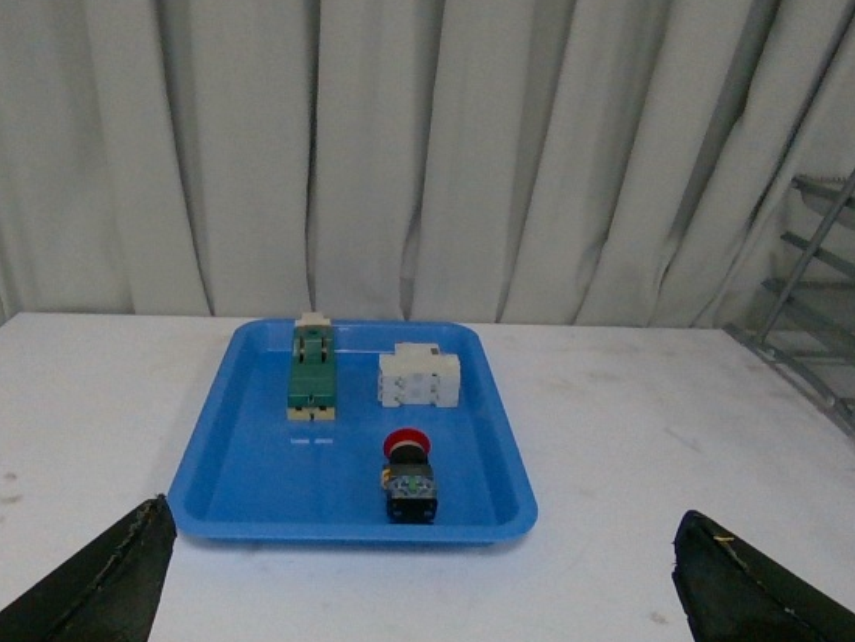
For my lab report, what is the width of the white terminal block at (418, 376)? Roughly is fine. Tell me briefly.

Best guess: 7 cm.

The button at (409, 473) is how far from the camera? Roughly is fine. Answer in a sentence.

I'd say 46 cm.

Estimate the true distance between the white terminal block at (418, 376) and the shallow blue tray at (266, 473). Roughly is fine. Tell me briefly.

Around 17 cm.

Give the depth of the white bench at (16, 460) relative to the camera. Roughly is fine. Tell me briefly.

52 cm, roughly.

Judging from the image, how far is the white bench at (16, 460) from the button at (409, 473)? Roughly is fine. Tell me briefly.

About 33 cm apart.

